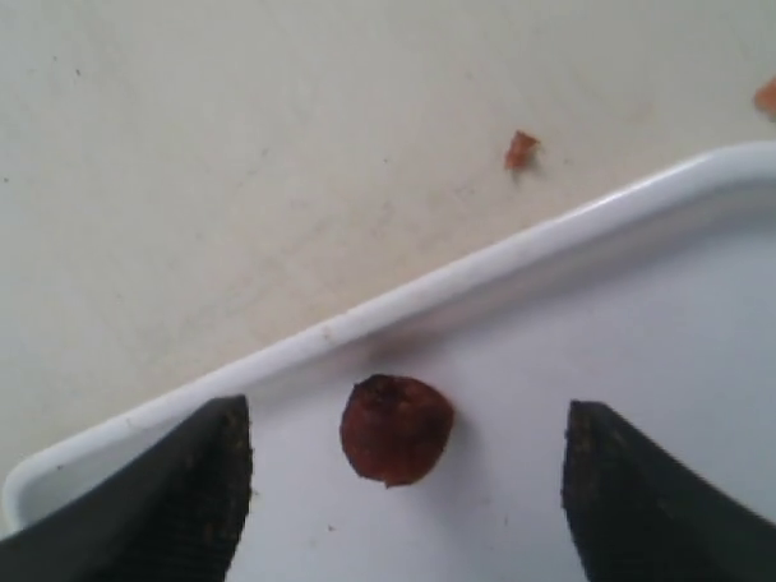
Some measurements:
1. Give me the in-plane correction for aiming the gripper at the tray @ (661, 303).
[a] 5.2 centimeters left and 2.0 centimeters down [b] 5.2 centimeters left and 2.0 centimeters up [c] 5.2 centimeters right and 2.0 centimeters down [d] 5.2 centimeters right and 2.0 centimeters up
[d]
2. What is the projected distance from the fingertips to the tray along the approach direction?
2.2 centimeters.
